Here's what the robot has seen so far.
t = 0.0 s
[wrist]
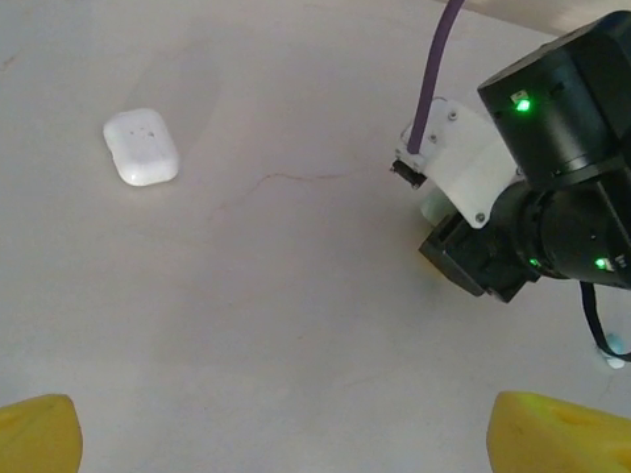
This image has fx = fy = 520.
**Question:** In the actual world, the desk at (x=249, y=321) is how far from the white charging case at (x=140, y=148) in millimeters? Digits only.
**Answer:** 140

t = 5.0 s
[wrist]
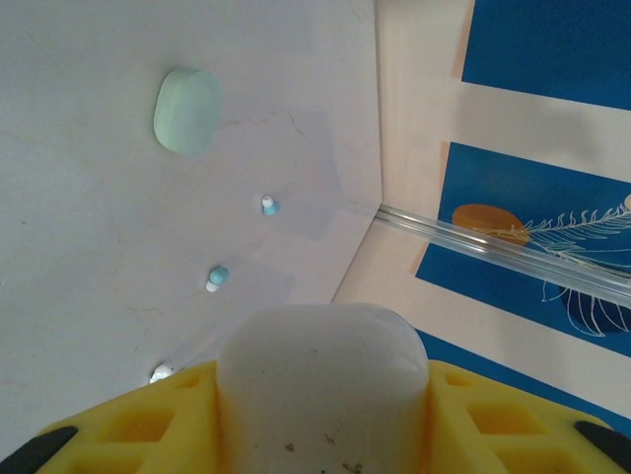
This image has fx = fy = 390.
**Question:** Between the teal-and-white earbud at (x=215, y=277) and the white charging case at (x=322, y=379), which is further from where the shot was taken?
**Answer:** teal-and-white earbud

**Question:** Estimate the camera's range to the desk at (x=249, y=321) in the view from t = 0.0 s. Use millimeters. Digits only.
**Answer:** 342

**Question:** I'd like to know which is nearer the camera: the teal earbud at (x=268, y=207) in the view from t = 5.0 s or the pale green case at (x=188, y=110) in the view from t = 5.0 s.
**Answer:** pale green case

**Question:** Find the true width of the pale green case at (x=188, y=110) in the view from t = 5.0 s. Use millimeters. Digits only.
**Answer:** 43

